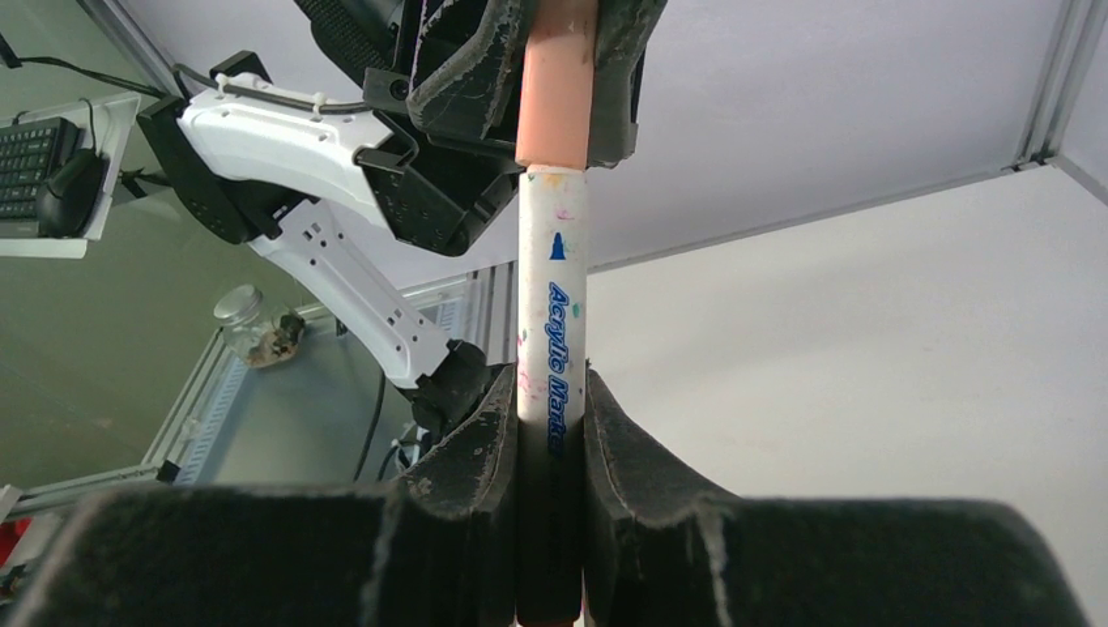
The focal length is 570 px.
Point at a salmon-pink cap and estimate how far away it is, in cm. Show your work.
Location: (557, 79)
Opposite edges: (523, 81), (592, 86)
Apparent size = sqrt((592 - 523)^2 + (86 - 81)^2) = 69 px
True size: about 1.3 cm
Distance = focal length * true size / apparent size = 570 * 1.3 / 69 = 10.7 cm
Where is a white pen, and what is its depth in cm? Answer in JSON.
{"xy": [549, 340], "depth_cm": 10.4}
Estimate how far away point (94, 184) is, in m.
0.609
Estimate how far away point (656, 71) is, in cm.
67.8
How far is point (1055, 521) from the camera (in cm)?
44.2
